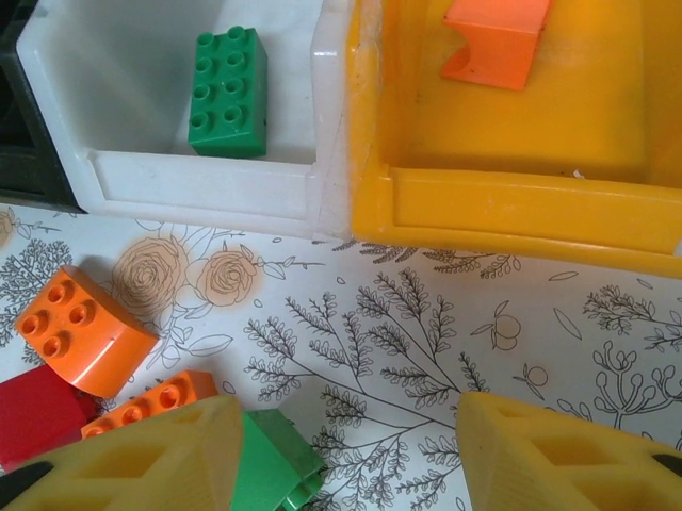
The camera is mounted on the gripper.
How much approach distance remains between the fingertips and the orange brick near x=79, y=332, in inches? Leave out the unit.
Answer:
3
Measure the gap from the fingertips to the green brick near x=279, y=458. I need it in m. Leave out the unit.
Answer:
0.05
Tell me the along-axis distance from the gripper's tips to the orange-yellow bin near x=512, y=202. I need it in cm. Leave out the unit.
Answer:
6
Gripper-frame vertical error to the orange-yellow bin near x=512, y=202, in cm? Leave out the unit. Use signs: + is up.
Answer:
+3
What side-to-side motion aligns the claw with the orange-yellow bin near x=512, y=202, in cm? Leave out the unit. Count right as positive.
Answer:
+5
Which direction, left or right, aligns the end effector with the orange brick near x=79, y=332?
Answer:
left
